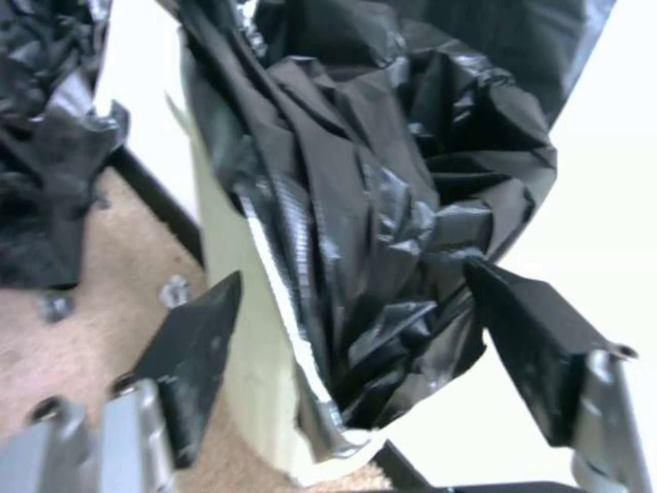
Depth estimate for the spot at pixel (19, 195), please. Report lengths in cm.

Somewhere near 46.3 centimetres.

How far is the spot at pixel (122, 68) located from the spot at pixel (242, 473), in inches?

The distance is about 24.4 inches.

